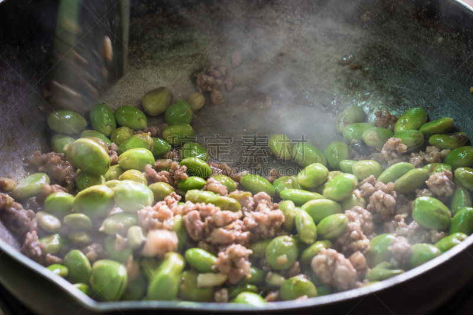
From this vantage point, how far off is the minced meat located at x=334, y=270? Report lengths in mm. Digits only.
242
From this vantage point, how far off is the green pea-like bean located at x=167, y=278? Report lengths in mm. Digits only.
230
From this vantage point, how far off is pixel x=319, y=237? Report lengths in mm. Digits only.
267
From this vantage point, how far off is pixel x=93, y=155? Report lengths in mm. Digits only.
294
